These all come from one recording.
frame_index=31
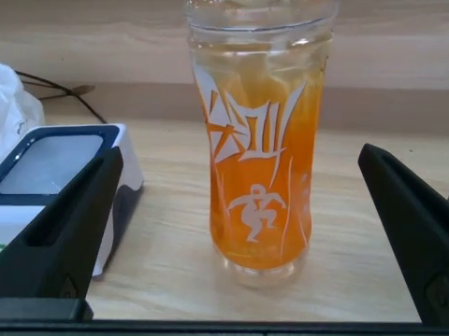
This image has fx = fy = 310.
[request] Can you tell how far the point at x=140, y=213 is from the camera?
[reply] about 0.279 m
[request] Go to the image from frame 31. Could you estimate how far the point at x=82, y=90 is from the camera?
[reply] about 0.543 m
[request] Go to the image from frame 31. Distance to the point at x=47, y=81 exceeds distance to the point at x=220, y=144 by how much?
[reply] about 0.399 m
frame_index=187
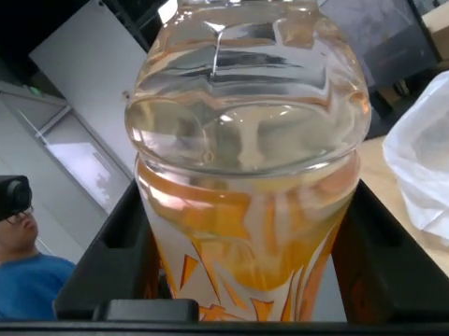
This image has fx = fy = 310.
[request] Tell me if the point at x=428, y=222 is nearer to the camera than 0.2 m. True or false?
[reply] false
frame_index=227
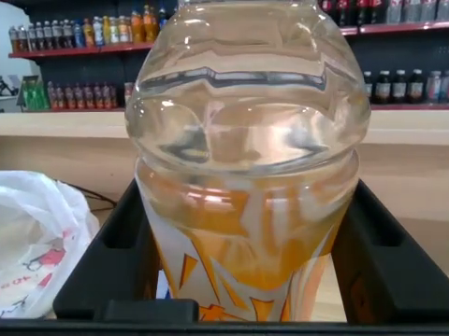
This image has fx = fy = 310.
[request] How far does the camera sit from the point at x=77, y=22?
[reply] about 2.122 m
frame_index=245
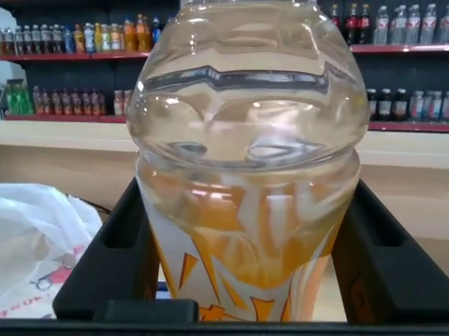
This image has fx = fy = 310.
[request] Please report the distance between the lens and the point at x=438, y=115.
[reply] about 1.804 m
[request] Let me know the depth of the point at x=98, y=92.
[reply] about 2.154 m
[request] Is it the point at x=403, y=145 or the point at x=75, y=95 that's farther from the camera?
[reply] the point at x=75, y=95
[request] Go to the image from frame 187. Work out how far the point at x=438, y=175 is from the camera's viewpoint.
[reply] about 0.495 m
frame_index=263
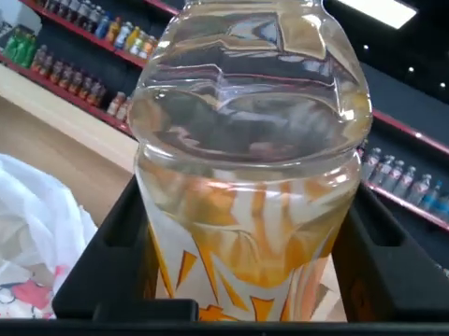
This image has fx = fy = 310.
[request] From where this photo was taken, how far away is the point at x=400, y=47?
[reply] about 2.203 m
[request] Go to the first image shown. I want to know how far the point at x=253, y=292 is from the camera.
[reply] about 0.210 m
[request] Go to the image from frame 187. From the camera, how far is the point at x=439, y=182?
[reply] about 0.479 m
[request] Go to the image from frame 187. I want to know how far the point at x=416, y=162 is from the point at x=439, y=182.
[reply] about 0.044 m
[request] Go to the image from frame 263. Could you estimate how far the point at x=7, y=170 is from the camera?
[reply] about 0.362 m
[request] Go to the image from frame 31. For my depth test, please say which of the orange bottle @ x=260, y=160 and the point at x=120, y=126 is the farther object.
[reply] the point at x=120, y=126
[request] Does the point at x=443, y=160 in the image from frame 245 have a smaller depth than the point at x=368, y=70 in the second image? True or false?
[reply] true
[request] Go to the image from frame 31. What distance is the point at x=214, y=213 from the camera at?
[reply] about 0.193 m
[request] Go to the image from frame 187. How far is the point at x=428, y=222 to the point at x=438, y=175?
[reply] about 0.113 m
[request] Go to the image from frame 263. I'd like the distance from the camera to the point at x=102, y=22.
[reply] about 2.061 m
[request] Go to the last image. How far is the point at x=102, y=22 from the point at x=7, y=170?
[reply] about 2.057 m
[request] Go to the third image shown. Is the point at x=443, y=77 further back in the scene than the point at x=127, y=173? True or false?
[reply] true
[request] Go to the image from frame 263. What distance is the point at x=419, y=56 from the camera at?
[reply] about 2.158 m
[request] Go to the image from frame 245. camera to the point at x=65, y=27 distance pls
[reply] about 2.105 m
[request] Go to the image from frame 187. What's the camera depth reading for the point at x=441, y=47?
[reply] about 0.699 m
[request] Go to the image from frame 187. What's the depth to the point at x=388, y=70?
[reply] about 0.781 m
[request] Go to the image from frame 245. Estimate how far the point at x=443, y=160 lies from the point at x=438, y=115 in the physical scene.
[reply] about 1.752 m
